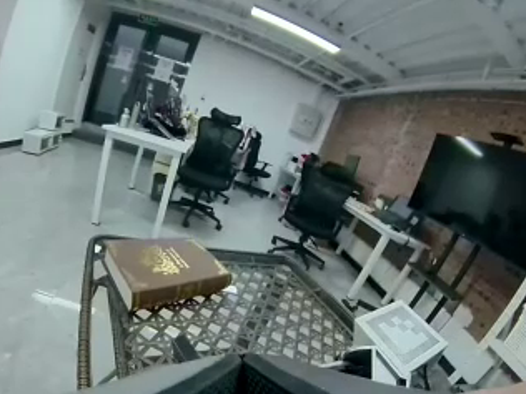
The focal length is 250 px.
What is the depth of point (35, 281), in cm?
108.5
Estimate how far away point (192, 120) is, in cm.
339.0
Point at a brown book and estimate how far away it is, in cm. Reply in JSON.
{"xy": [155, 275], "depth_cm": 42.0}
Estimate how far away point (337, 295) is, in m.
2.243
